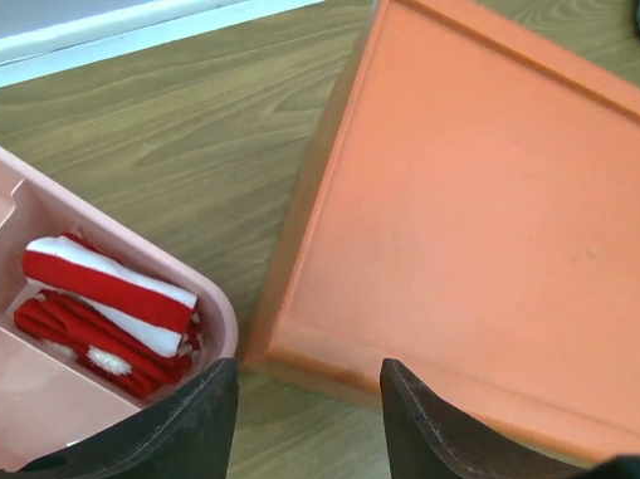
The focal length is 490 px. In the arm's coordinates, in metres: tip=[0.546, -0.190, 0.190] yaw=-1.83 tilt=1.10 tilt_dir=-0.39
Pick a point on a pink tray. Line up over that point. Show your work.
Pink tray: at (4, 402)
Going straight down, the gripper lands at: (297, 373)
Error right in the image ≈ -0.134 m
Error up in the image ≈ -0.009 m
Image right, in the arm's axes = (cos(yaw), sin(yaw)) = (cos(-1.83), sin(-1.83)) = (-0.256, -0.967)
Image up, in the arm's axes = (-sin(yaw), cos(yaw)) = (0.967, -0.256)
Move = error right × image right + error up × image up = -0.134 × (-0.256, -0.967) + (-0.009) × (0.967, -0.256) = (0.026, 0.132) m
New position = tip + move = (0.546, -0.190) + (0.026, 0.132) = (0.572, -0.058) m
Length of the move = √(0.026² + 0.132²) = 0.135 m
Lined up before the move (within 0.02 m)? 0.135 ≥ 0.02, so no
